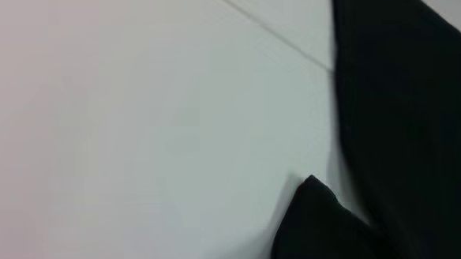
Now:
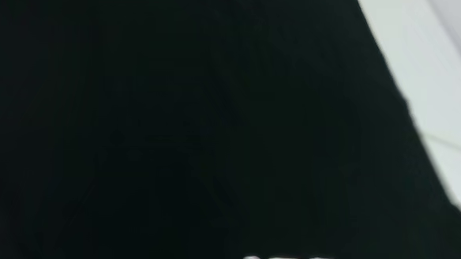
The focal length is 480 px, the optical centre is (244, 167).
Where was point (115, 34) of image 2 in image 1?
[435, 153]
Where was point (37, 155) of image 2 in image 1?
[409, 230]
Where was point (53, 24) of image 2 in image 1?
[405, 142]
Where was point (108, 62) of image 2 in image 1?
[434, 173]
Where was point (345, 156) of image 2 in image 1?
out of view
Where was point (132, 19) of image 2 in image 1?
[443, 144]
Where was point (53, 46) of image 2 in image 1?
[407, 157]
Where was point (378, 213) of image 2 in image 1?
out of view
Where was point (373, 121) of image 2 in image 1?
out of view
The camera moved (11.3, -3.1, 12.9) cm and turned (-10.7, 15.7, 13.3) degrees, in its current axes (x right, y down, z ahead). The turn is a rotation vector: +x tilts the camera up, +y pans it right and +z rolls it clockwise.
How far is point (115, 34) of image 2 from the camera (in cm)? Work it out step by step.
Same point in image 1: (435, 153)
Lens distortion: small
Corrected for the turn = (435, 153) rotated by (10.7, -15.7, -13.3) degrees = (280, 38)
Disparity in x = 280 − 115 = 165 px
Pixels from centre = 280 − 244 = 36 px
Depth = (focal length × move right − pixels from centre × move ahead) ÷ disparity = (480 × 11.3 − 36 × 12.9) ÷ 165 = (5424 − 464.4) ÷ 165 = 4959.6 ÷ 165 = 30.1 cm
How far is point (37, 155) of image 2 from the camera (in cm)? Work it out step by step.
Same point in image 1: (409, 230)
Lens distortion: small
Corrected for the turn = (409, 230) rotated by (10.7, -15.7, -13.3) degrees = (271, 117)
Disparity in x = 271 − 37 = 234 px
Pixels from centre = 271 − 244 = 27 px
Depth = (focal length × move right − pixels from centre × move ahead) ÷ disparity = (480 × 11.3 − 27 × 12.9) ÷ 234 = (5424 − 348.3) ÷ 234 = 5075.7 ÷ 234 = 21.7 cm
